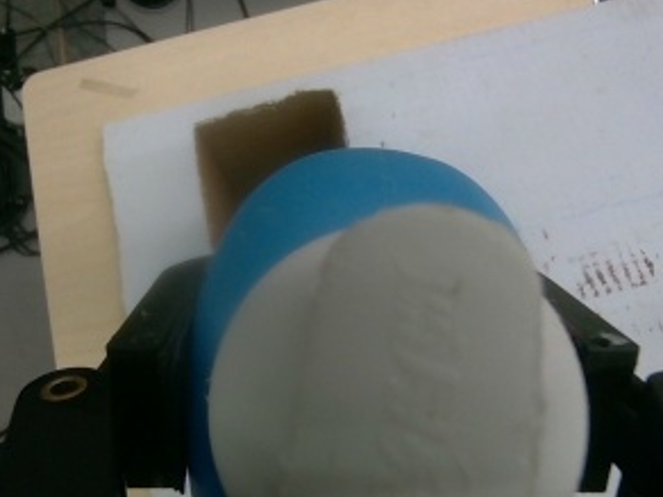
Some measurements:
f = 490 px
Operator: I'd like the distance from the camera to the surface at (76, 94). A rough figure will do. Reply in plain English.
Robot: Roughly 511 mm.
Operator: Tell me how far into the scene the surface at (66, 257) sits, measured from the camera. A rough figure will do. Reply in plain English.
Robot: Somewhere near 478 mm.
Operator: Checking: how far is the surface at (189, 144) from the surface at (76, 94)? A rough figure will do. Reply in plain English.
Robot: 146 mm
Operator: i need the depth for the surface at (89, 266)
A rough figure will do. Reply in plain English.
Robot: 475 mm or so.
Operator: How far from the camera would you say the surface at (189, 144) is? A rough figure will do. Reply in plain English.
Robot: About 488 mm.
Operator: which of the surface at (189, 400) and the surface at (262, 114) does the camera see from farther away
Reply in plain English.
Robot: the surface at (262, 114)
